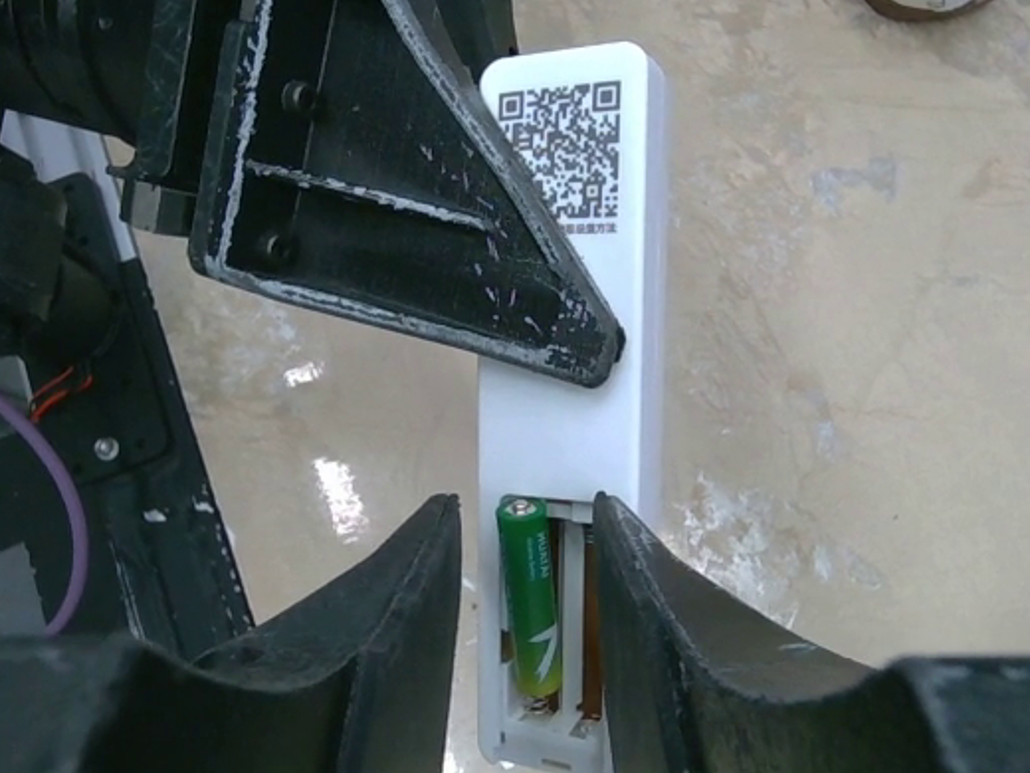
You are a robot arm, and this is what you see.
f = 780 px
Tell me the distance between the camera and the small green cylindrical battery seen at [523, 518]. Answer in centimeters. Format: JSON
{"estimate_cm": 15.4}
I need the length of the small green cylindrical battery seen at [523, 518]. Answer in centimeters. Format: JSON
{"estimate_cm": 4.2}
